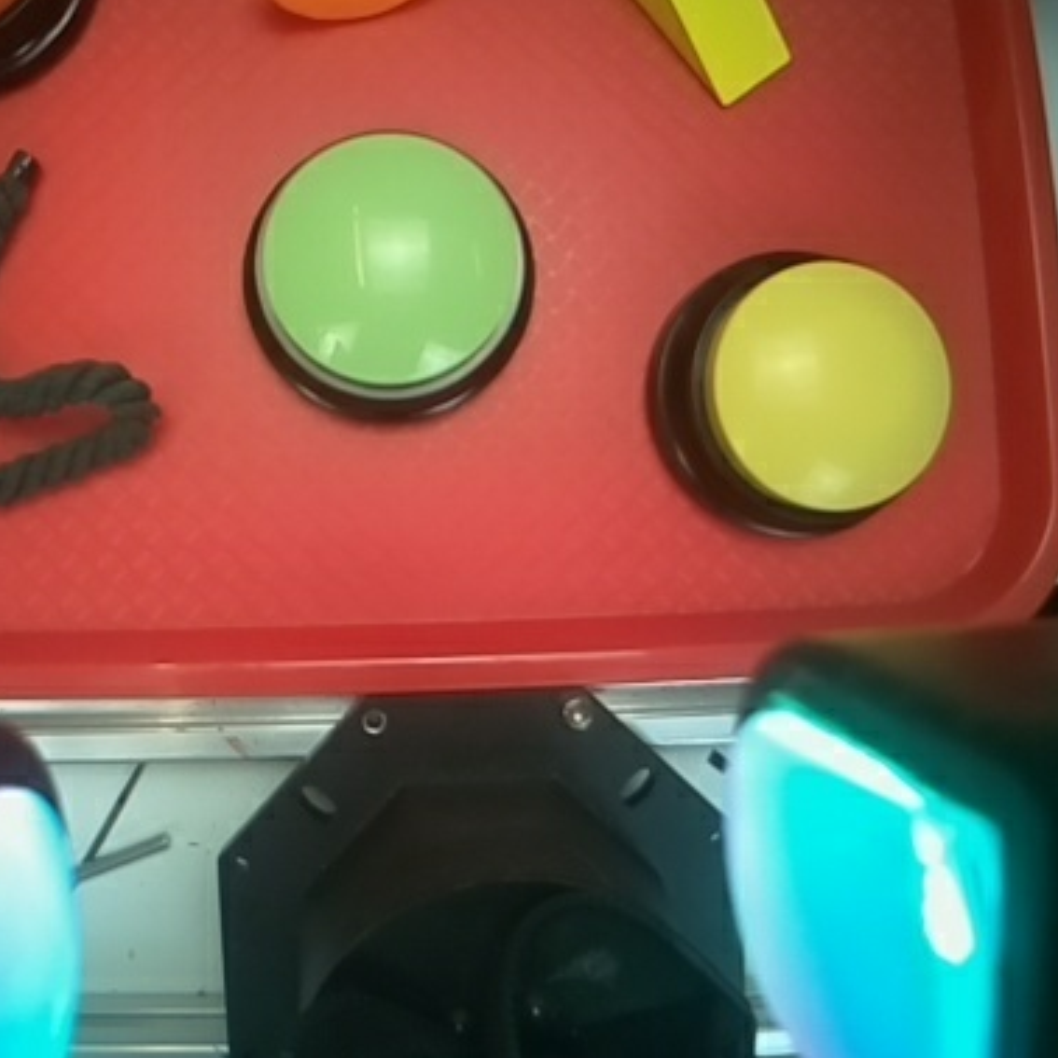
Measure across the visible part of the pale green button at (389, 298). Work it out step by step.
Real span ≈ 8.5 cm
Edge pixels: (389, 135), (389, 418)
Span in the image = 418 - 135 = 283 px
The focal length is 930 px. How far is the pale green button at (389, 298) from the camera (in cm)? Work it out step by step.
Distance from the camera = focal length * real span / span in the image = 930 * 8.5 / 283 = 27.9 cm
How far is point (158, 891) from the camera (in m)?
0.298
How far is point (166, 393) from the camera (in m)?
0.297
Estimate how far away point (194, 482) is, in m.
0.296
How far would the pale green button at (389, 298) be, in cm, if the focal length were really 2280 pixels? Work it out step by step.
Distance from the camera = focal length * real span / span in the image = 2280 * 8.5 / 283 = 68.5 cm
